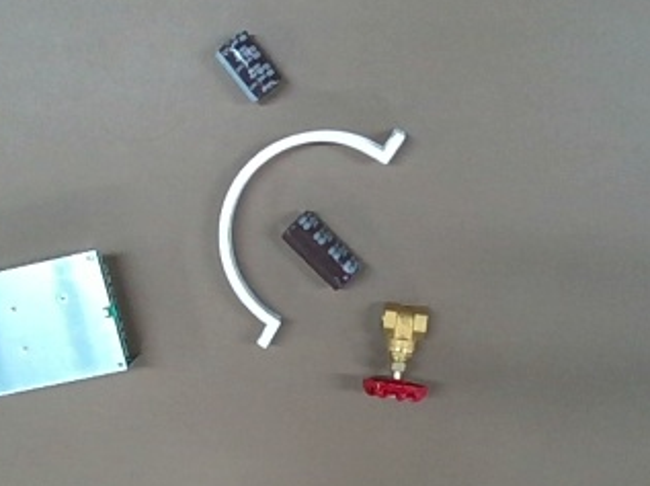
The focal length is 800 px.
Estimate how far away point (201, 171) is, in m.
0.63
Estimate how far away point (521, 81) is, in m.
0.60
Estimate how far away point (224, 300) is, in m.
0.65
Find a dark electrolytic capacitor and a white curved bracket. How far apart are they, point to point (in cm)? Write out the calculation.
Dark electrolytic capacitor: pixel (331, 259), depth ~ 61.3 cm
White curved bracket: pixel (343, 138), depth ~ 60.5 cm
Gap in the image plane ~ 9.2 cm
Depth gap = 61.3 - 60.5 = 0.8 cm
Total distance = sqrt(gap in the image plane**2 + depth gap**2) = sqrt(9.2**2 + 0.8**2) = 9.2 cm
